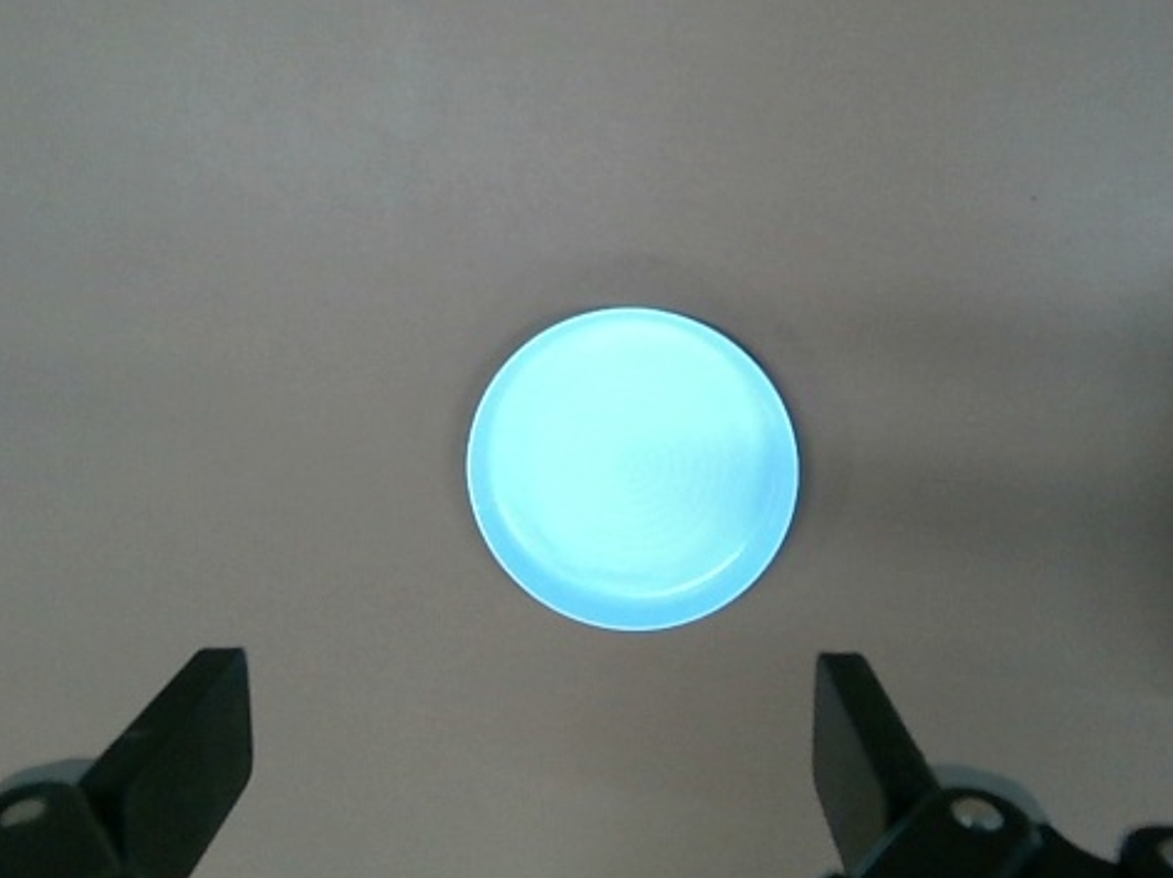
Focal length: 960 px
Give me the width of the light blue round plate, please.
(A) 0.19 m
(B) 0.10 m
(A)
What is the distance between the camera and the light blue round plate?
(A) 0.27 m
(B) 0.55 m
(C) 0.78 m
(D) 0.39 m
(B)
